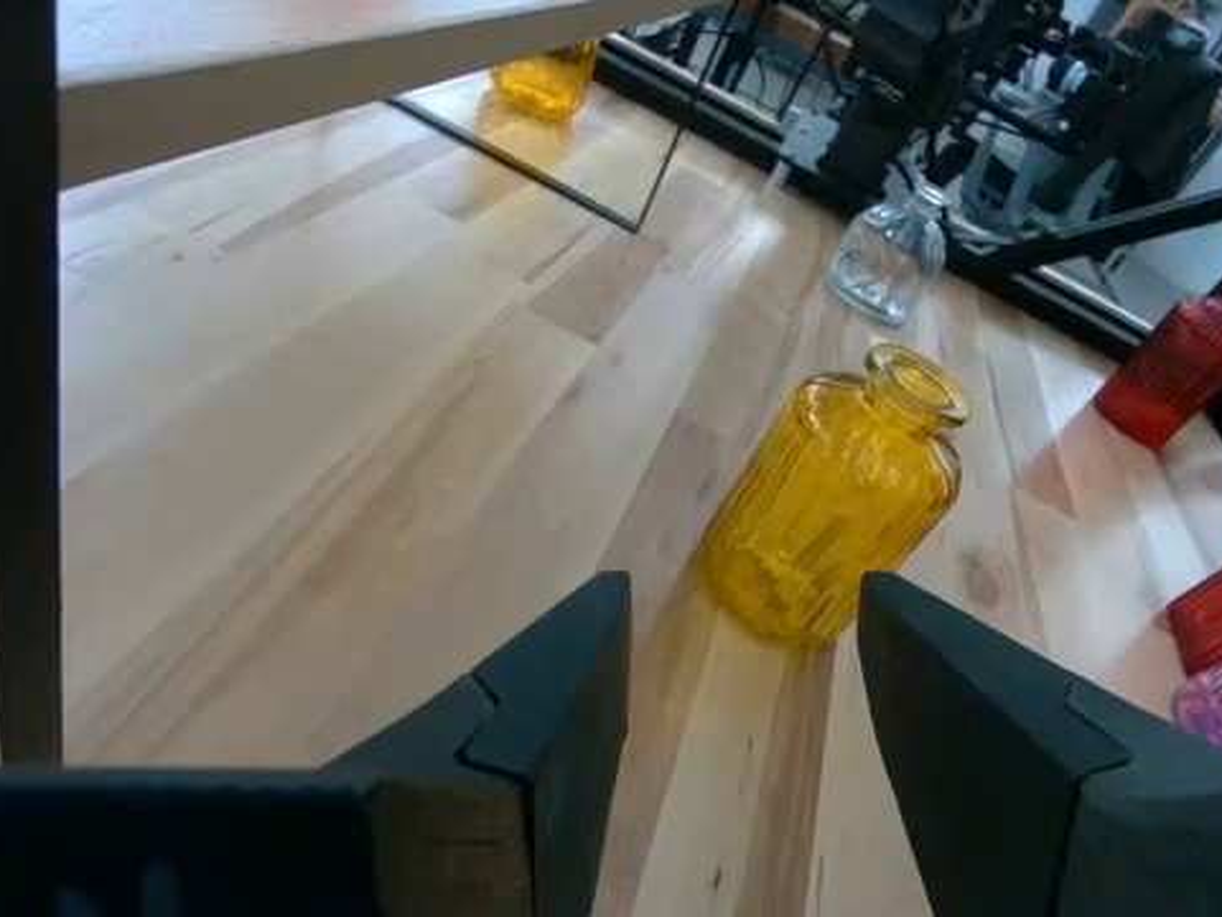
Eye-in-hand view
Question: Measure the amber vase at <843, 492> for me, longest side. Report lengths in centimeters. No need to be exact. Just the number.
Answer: 10

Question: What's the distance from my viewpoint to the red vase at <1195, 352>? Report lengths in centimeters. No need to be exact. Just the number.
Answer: 54

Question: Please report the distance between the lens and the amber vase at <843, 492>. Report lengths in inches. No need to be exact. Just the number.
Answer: 10

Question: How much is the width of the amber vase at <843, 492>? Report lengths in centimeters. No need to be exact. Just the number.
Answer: 6

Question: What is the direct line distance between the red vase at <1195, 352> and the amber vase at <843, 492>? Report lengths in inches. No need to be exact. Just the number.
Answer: 16

